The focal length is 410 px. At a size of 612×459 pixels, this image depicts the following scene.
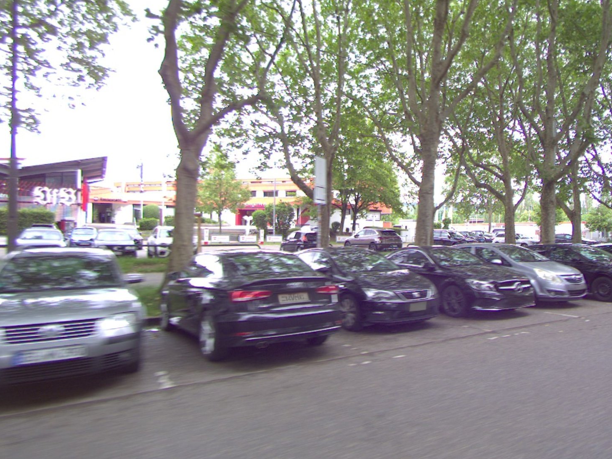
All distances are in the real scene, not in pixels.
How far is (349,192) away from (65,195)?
2906 cm

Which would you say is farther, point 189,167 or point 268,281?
point 189,167

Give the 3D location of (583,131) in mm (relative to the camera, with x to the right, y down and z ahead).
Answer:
(9901, -3353, 13930)

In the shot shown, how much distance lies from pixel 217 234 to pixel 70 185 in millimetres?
11991

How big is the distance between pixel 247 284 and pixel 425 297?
3.27 meters

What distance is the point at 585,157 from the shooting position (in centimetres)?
3385

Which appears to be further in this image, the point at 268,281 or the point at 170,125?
the point at 170,125

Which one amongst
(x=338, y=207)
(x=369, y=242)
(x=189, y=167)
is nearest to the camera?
(x=189, y=167)

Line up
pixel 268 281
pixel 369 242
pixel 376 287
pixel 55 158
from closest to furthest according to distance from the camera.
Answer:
pixel 268 281
pixel 376 287
pixel 369 242
pixel 55 158

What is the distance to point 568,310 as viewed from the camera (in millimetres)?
8035

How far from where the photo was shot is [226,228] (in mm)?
45845

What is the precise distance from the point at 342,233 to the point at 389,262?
34503mm

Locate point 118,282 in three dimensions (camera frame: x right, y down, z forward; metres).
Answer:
(-2.48, 0.67, 5.79)

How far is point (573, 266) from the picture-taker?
9.42 m

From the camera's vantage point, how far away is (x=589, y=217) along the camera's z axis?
6562 cm

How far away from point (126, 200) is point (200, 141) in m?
49.9

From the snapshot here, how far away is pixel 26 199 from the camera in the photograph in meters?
33.9

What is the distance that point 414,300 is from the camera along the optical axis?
267 inches

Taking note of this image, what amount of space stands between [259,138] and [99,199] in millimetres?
39906

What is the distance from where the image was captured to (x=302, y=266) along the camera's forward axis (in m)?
5.27

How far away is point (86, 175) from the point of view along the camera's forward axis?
44.9 m

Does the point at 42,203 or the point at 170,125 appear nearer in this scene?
the point at 170,125

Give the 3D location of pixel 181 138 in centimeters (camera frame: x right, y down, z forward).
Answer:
(-280, -199, 968)
